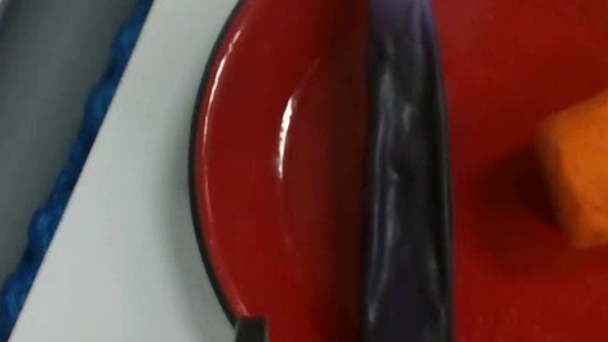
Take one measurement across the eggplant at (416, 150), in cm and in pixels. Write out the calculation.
Physical span ≈ 3.0 cm
Endpoints: (368, 151), (448, 150)
Span in the image = √((448 − 368)² + (151 − 150)²) = 80 px
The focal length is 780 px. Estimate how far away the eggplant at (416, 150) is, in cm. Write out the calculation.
Depth = focal length × physical span ÷ span in the image = 780 × 3.0 ÷ 80 = 29.2 cm
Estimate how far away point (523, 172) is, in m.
0.321
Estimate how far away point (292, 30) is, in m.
0.329
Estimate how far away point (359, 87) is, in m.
0.335
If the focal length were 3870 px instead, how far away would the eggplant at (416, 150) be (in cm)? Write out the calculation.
Depth = focal length × physical span ÷ span in the image = 3870 × 3.0 ÷ 80 = 145.1 cm
